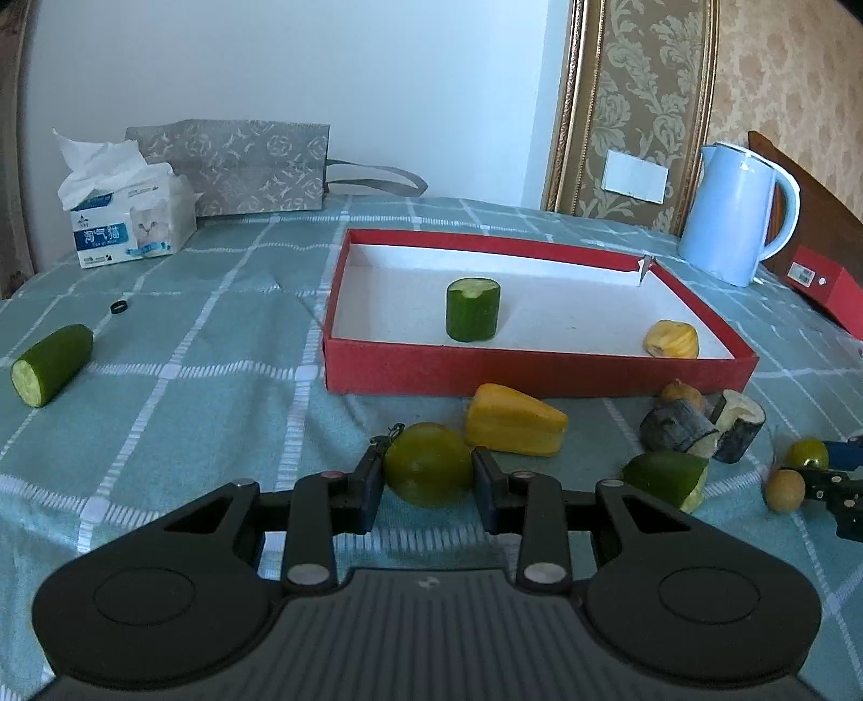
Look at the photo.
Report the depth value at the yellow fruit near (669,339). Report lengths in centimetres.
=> The camera is 26.6 cm from the yellow fruit near (669,339).
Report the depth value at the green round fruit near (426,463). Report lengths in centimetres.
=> The camera is 13.1 cm from the green round fruit near (426,463).
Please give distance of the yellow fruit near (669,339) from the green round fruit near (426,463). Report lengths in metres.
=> Just about 0.232 m.
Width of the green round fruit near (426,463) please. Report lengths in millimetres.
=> Probably around 31 mm.
